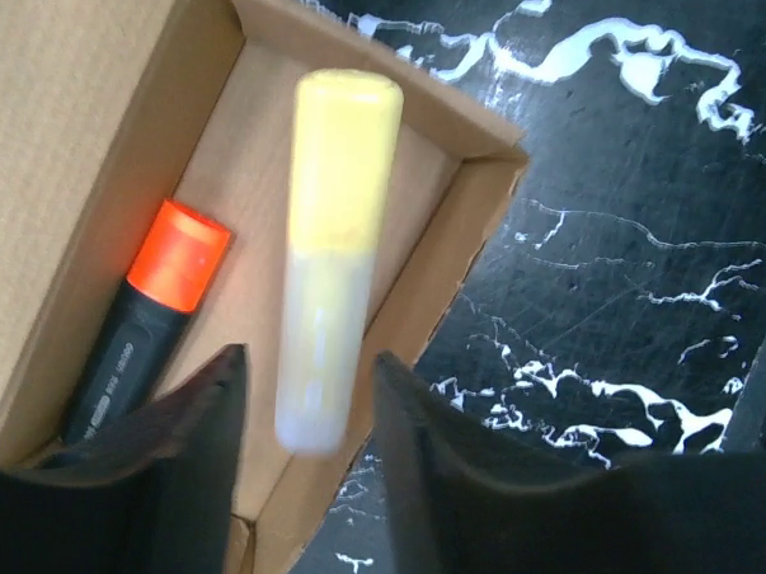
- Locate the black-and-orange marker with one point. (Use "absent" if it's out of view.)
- <158, 313>
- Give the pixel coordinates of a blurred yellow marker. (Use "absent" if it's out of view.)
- <334, 238>
